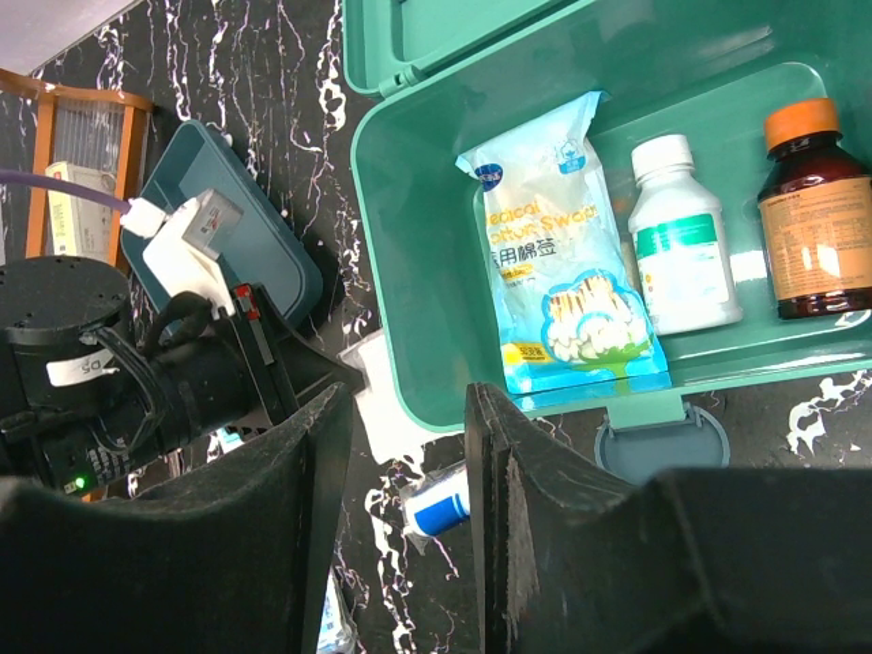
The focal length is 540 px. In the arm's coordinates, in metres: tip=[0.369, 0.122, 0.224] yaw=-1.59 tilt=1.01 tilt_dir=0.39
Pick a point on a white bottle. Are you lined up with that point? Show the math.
White bottle: pixel (676, 224)
Where the gripper would land if it went straight down: (580, 365)
Offset right in the image ≈ 0.052 m
Offset up in the image ≈ 0.071 m
Image right, in the arm's axes = (cos(yaw), sin(yaw)) = (cos(-1.59), sin(-1.59)) = (-0.019, -1.000)
Image up, in the arm's axes = (-sin(yaw), cos(yaw)) = (1.000, -0.019)
Move = offset right × image right + offset up × image up = 0.052 × (-0.019, -1.000) + 0.071 × (1.000, -0.019) = (0.070, -0.053) m
Goal = tip + move = (0.369, 0.122) + (0.070, -0.053) = (0.439, 0.069) m
Distance to move = √(0.070² + (-0.053)²) = 0.088 m
Lined up (within 0.02 m)? 0.088 ≥ 0.02, so no
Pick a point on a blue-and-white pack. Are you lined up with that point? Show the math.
Blue-and-white pack: pixel (570, 312)
Where the gripper would land if it went straight down: (580, 365)
Offset right in the image ≈ -0.003 m
Offset up in the image ≈ 0.029 m
Image right, in the arm's axes = (cos(yaw), sin(yaw)) = (cos(-1.59), sin(-1.59)) = (-0.019, -1.000)
Image up, in the arm's axes = (-sin(yaw), cos(yaw)) = (1.000, -0.019)
Move = offset right × image right + offset up × image up = -0.003 × (-0.019, -1.000) + 0.029 × (1.000, -0.019) = (0.029, 0.002) m
Goal = tip + move = (0.369, 0.122) + (0.029, 0.002) = (0.398, 0.124) m
Distance to move = √(0.029² + 0.002²) = 0.029 m
Lined up (within 0.02 m)? 0.029 ≥ 0.02, so no
